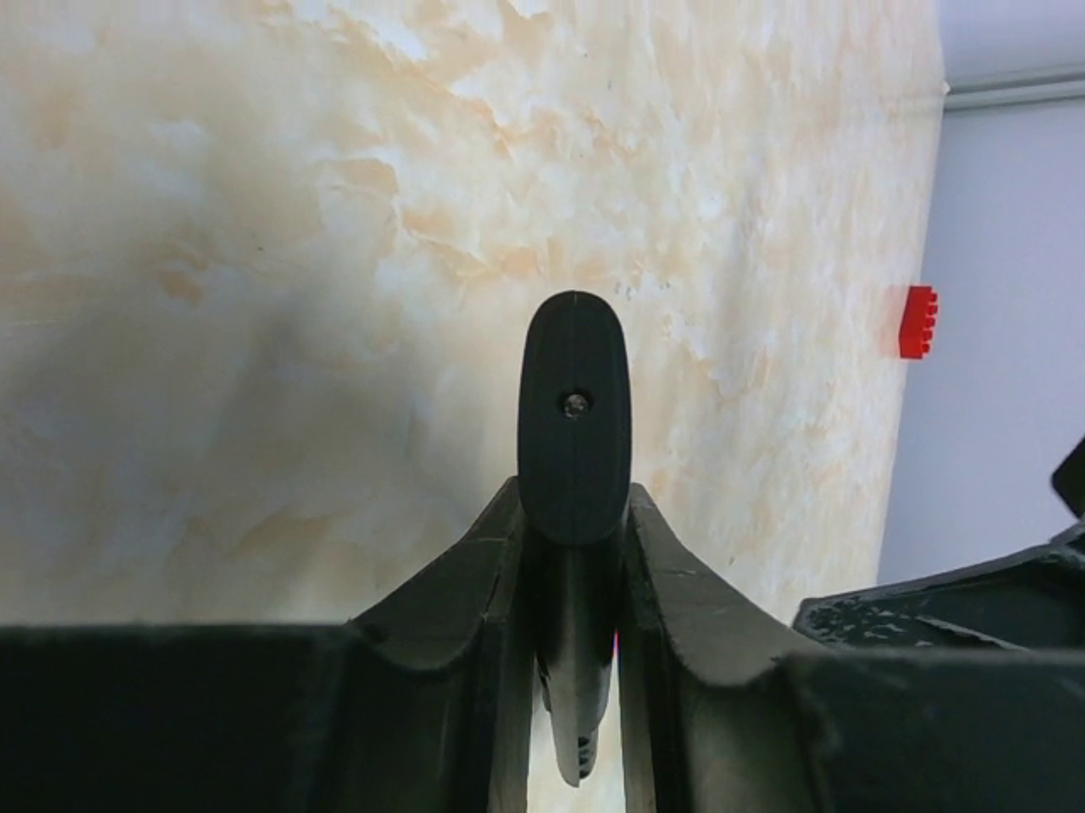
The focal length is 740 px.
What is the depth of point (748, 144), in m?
0.307
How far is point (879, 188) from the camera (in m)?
0.529
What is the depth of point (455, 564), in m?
0.101
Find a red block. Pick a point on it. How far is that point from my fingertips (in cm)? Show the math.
Where the fingertips would meet: pixel (573, 502), depth ≈ 14.9 cm
Red block: pixel (923, 305), depth ≈ 67.3 cm
Forward = object depth - fingertip depth = 67.3 - 14.9 = 52.4 cm
Right of the fingertips ≈ 32.3 cm
Down from the fingertips ≈ -11.2 cm
Straight-line distance = √(forward² + right² + down²) = √(52.4² + 32.3² + (-11.2)²) = 62.6 cm
